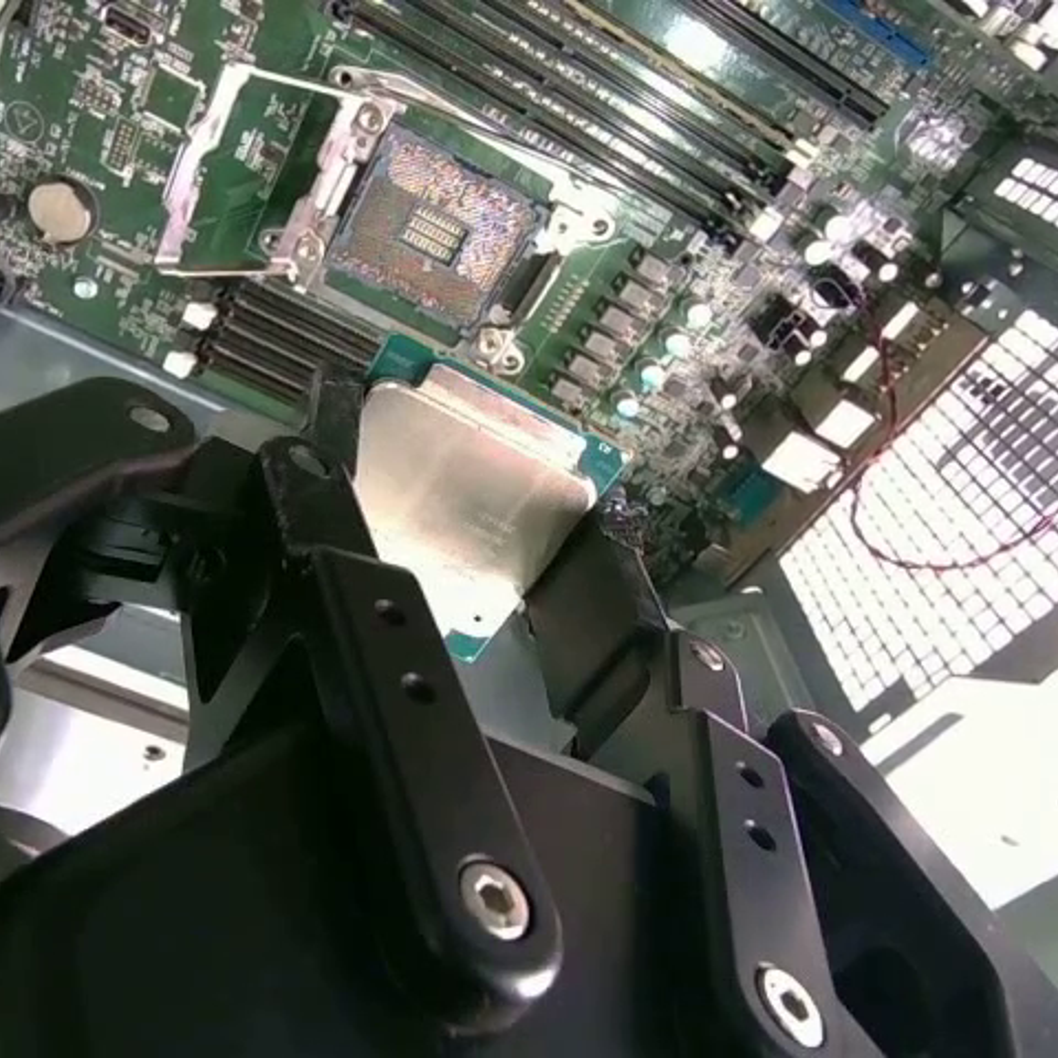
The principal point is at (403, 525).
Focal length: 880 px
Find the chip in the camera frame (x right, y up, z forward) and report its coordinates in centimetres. [1.0, 9.7, 28.9]
